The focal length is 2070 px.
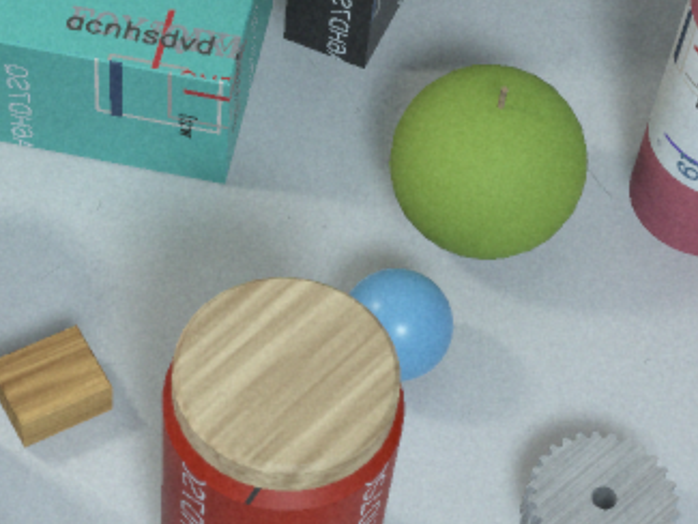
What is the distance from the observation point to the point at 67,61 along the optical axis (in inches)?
31.15

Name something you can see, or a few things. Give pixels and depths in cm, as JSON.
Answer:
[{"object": "jar", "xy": [278, 462], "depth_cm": 61.6}, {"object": "block", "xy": [50, 385], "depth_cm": 76.0}, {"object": "ball", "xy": [409, 316], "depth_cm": 76.3}]

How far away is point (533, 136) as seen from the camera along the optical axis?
0.780 m

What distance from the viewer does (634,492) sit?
0.751 meters

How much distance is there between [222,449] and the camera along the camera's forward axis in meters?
0.618

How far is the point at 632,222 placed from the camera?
2.773 ft

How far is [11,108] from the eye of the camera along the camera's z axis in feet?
2.698

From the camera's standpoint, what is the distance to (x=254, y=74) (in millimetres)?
871

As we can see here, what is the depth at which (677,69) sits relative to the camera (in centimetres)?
77.7
